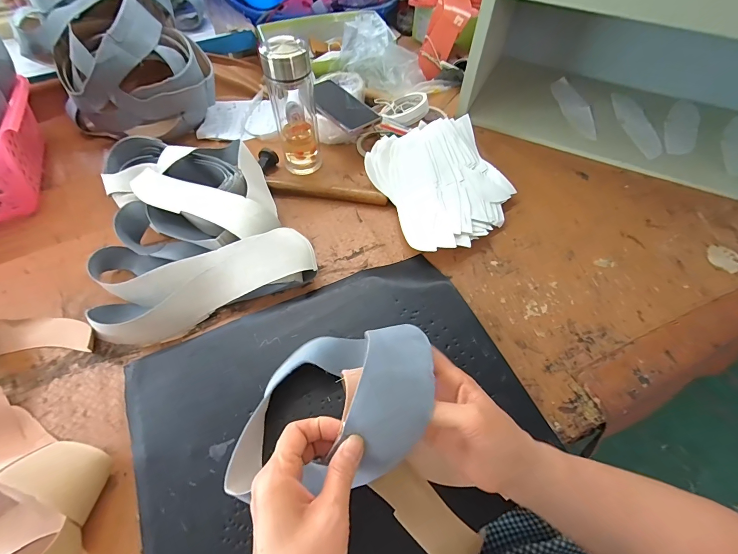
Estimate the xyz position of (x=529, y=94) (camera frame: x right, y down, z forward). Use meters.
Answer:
(0.385, -0.436, 0.822)

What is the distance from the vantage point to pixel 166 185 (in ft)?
1.603

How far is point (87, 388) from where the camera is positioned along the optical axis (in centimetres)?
41.0

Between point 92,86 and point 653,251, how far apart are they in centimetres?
97.6

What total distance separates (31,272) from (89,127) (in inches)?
13.72

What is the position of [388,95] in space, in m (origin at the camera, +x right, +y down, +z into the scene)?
(0.041, -0.382, 0.726)

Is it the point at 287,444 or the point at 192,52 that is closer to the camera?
the point at 287,444

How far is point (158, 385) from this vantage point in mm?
395

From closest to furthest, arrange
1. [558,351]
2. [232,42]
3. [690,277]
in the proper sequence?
1. [558,351]
2. [690,277]
3. [232,42]

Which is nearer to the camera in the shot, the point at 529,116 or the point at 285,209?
the point at 285,209

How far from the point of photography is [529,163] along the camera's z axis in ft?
2.038

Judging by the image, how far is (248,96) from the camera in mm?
776

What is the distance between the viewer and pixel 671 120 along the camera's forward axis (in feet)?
2.338

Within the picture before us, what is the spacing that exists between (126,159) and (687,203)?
0.937m

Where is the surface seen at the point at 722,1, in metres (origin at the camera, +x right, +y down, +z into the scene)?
(0.649, -0.506, 0.631)

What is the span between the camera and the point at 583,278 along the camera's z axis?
503 millimetres

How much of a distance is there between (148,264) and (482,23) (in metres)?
0.655

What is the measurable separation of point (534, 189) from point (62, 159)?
872 millimetres

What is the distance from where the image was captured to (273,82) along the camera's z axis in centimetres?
49.7

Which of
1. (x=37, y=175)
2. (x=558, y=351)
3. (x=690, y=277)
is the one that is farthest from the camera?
(x=37, y=175)

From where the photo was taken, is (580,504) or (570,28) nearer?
(580,504)

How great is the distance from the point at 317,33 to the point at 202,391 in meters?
0.833

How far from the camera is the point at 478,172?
594mm
